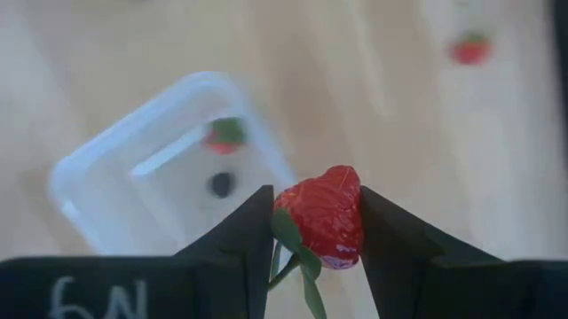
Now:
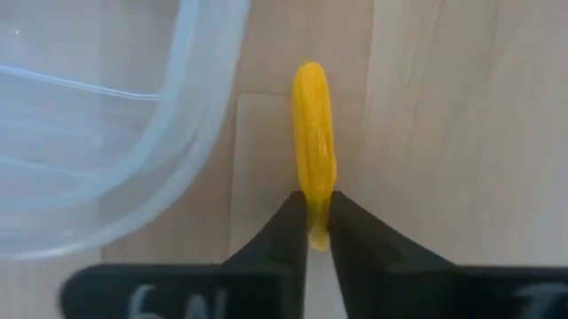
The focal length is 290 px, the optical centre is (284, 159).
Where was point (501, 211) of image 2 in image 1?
[435, 208]
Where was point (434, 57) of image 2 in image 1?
[384, 166]
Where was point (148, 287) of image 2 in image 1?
on the gripper
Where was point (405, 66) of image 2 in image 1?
[374, 174]
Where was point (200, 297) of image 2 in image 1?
on the gripper
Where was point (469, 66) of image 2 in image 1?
[399, 164]
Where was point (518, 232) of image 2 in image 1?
[445, 213]
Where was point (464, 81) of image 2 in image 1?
[400, 169]
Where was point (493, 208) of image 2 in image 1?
[431, 208]
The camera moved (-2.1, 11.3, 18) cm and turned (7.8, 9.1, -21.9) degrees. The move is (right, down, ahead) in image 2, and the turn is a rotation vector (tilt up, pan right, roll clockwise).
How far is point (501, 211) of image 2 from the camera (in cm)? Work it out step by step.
In image 1: (435, 208)
Lens distortion: small
Without the rotation = (435, 208) rotated by (-7.8, -9.1, 21.9) degrees = (351, 289)
Shift in x = 351 - 501 = -150 px
Pixels from centre = 351 - 284 = 67 px
Depth = (focal length * move right - pixels from centre * move ahead) / shift = (290 * (-2.1) - 67 * 18) / (-150) = (-609 - 1206) / (-150) = -1815 / (-150) = 12.1 cm
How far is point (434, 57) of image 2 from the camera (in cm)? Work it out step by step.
In image 1: (384, 166)
Lens distortion: small
Without the rotation = (384, 166) rotated by (-7.8, -9.1, 21.9) degrees = (320, 232)
Shift in y = 232 - 57 = 175 px
Pixels from centre = 232 - 159 = 73 px
Depth = (focal length * move down - pixels from centre * move ahead) / shift = (290 * 11.3 - 73 * 18) / 175 = (3277 - 1314) / 175 = 1963 / 175 = 11.2 cm
